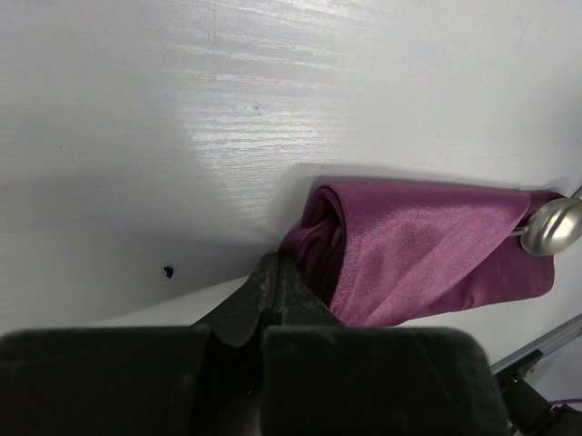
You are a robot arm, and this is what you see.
Prompt: Which side of the fingers is the shiny silver metal spoon located at 552,229 on, and how far over?
Response: right by 18.8 cm

